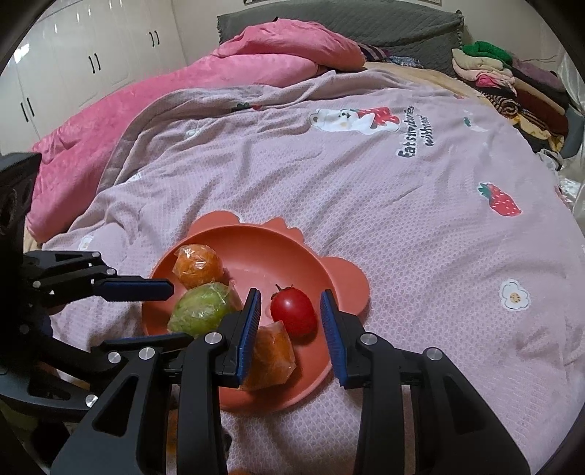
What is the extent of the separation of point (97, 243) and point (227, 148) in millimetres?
228

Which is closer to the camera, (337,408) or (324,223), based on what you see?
(337,408)

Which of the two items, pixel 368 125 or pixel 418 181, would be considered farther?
pixel 368 125

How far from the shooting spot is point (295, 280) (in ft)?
0.520

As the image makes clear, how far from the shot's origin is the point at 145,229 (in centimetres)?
21.2

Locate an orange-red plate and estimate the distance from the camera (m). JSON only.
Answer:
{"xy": [256, 245], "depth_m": 0.177}

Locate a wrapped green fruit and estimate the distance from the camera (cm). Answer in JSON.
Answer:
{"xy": [201, 309], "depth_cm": 12.8}

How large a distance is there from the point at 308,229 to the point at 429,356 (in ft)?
0.466

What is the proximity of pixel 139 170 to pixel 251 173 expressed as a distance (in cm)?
22.4

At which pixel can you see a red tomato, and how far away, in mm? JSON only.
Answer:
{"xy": [294, 311], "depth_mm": 134}

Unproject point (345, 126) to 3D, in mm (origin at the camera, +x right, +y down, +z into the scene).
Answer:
(88, -183, 319)

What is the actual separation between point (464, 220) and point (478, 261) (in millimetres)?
49

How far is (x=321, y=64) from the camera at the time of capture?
0.667 meters

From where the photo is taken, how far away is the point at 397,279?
14.8cm

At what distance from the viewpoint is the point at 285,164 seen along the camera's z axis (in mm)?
239

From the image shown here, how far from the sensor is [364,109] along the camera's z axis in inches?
14.17

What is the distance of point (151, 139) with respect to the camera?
31.2 cm

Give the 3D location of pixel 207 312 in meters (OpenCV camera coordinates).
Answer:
(-0.051, 0.044, 0.126)

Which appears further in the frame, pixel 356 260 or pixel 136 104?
pixel 136 104

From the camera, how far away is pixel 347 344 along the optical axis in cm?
7.6
